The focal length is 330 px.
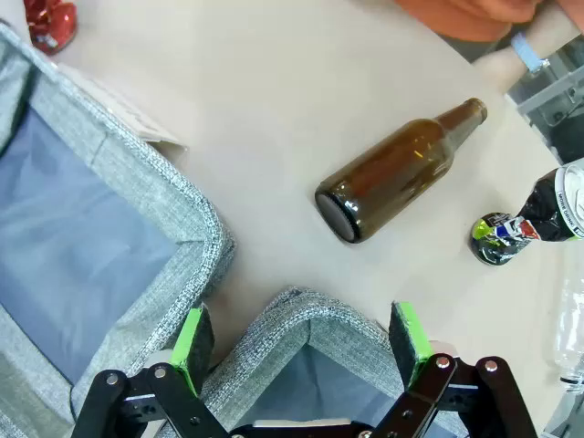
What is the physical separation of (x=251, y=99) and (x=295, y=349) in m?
0.211

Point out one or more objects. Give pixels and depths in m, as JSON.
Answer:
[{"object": "Can basket", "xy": [302, 307], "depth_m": 0.168}, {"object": "silver-and-dark can", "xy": [525, 220], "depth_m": 0.222}]

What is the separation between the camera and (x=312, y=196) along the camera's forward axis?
0.894 ft

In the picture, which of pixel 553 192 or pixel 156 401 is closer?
pixel 156 401

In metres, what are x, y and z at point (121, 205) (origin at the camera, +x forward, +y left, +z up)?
(0.245, 0.139, 0.016)

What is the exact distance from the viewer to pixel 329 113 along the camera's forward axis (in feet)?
0.935

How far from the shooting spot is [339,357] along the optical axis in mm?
241

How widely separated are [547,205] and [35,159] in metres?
0.428

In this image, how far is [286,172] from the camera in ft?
0.892

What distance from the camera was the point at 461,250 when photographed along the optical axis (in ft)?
0.941

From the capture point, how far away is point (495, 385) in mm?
75

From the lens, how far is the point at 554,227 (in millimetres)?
190

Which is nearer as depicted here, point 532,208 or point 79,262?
point 532,208

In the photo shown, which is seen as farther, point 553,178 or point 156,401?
point 553,178

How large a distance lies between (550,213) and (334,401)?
0.222 m

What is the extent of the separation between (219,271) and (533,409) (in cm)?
40.1

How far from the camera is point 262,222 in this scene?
26.4 cm

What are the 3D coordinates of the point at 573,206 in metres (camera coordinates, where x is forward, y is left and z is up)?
(0.170, -0.194, 0.013)
